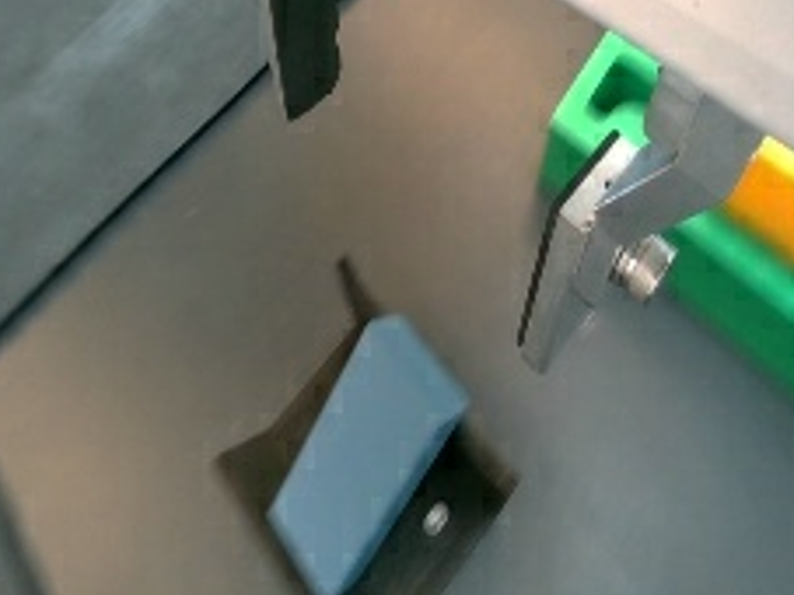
What does the small blue-grey rectangular block measure across (metres)? Answer: 0.054 m
The small blue-grey rectangular block — depth (metres)? Answer: 0.246 m
